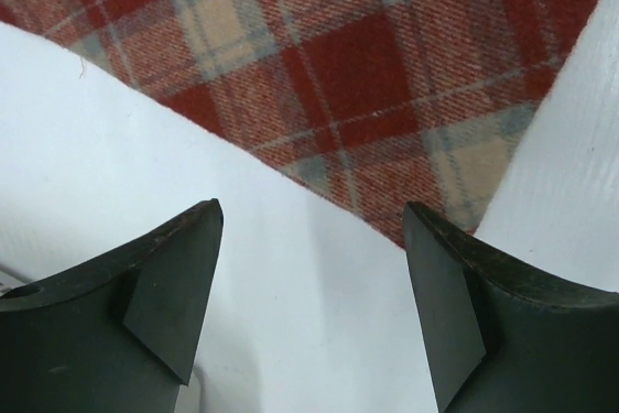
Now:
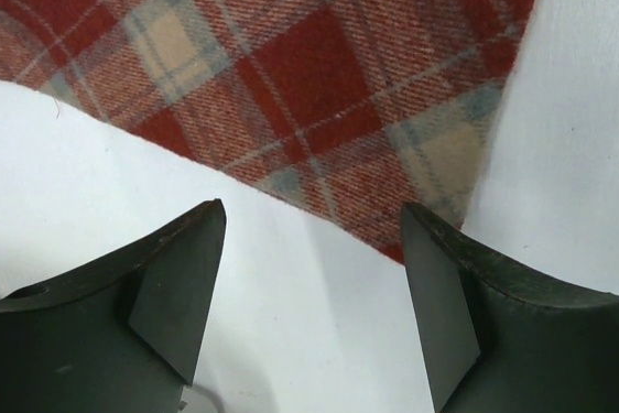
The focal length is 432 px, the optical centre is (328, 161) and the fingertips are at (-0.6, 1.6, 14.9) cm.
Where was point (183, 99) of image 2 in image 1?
[221, 78]
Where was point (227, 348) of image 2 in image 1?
[214, 321]
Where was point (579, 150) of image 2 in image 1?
[596, 169]
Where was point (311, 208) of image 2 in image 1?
[333, 197]
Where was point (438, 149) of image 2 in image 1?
[469, 157]
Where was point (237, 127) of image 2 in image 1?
[272, 111]
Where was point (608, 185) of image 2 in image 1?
[616, 202]
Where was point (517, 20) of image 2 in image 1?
[561, 52]
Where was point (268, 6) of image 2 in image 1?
[325, 2]
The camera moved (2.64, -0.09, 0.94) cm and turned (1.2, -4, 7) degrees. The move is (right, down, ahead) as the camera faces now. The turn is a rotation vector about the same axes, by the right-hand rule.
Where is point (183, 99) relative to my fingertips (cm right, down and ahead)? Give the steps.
Same point in image 1: (221, 78)
Lens distortion: small
Without the rotation = (221, 78) rotated by (-1.2, 4, -7) degrees = (244, 100)
Shift in x = 244 − 183 = 61 px
Pixels from centre = 244 − 328 = -84 px
Depth = (focal length × move right − pixels from centre × move ahead) / shift = (432 × 2.64 − (-84) × 0.94) / 61 = (1140.48 − (-78.96)) / 61 = 1219.44 / 61 = 20.0 cm
Right of the camera = (x − centre x) × depth / focal length = (183 − 328) × 20.0 / 432 = -6.7 cm
Down from the camera = (y − centre y) × depth / focal length = (99 − 161) × 20.0 / 432 = -2.9 cm
Offset = (right, down, depth) − fingertips = (-6.7, -2.9, 20.0) − (-0.6, 1.6, 14.9) = (-6.1, -4.5, 5.1) cm
Is that point where the fingertips would close? no
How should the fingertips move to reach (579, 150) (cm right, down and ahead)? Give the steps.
Same point in image 1: (596, 169)
Lens distortion: small
Without the rotation = (596, 169) rotated by (-1.2, 4, -7) degrees = (639, 142)
Shift in x = 639 − 579 = 60 px
Pixels from centre = 639 − 328 = 311 px
Depth = (focal length × move right − pixels from centre × move ahead) / shift = (432 × 2.64 − 311 × 0.94) / 60 = (1140.48 − 292.34) / 60 = 848.14 / 60 = 14.1 cm
Right of the camera = (x − centre x) × depth / focal length = (579 − 328) × 14.1 / 432 = 8.2 cm
Down from the camera = (y − centre y) × depth / focal length = (150 − 161) × 14.1 / 432 = -0.4 cm
Offset = (right, down, depth) − fingertips = (8.2, -0.4, 14.1) − (-0.6, 1.6, 14.9) = (8.8, -2.0, -0.8) cm
Is that point where the fingertips would close? no
